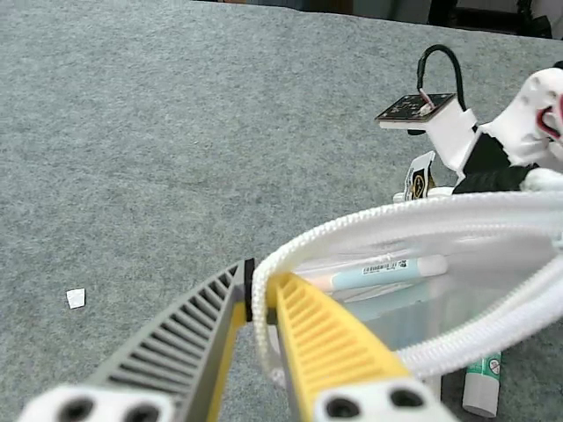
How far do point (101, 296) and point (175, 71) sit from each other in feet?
0.868

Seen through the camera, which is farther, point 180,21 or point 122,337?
point 180,21

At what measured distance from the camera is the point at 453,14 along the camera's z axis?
149.3 cm

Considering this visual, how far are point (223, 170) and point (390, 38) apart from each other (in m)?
0.273

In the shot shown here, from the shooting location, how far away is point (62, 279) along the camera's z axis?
0.322m

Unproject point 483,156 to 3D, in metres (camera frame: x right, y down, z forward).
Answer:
(0.130, -0.030, 0.247)

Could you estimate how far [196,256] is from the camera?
0.331m

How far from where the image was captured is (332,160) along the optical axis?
0.383 m

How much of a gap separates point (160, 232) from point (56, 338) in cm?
10.9

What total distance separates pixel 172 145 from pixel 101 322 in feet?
0.580

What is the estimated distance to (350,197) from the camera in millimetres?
360

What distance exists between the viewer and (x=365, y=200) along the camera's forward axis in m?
0.358

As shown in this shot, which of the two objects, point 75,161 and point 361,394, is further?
point 75,161

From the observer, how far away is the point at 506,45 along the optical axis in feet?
1.549

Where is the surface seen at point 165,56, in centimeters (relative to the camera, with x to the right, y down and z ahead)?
(-12.5, -17.5, 46.8)

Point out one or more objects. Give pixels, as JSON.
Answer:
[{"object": "pale marker", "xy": [369, 267]}]

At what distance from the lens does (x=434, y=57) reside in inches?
18.20

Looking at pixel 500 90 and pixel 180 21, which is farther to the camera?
pixel 180 21
